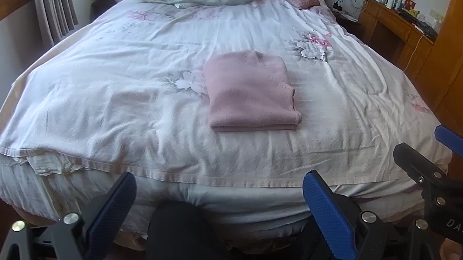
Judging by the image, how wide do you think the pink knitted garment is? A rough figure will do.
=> About 22cm
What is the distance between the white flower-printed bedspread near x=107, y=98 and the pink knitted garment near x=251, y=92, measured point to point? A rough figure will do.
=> About 35cm
